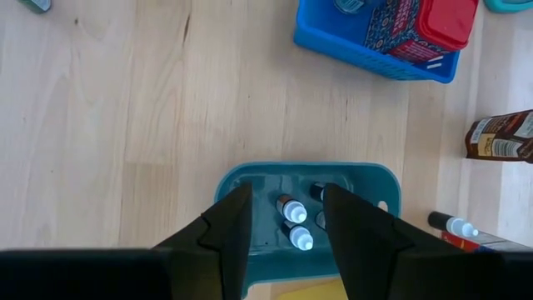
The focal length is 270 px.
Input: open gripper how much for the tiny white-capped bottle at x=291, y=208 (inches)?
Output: 0.7
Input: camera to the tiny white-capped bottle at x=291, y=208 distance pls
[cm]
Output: 22.8
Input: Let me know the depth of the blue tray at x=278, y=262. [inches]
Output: 9.8
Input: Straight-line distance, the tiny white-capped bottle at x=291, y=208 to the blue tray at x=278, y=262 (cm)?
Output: 5.9
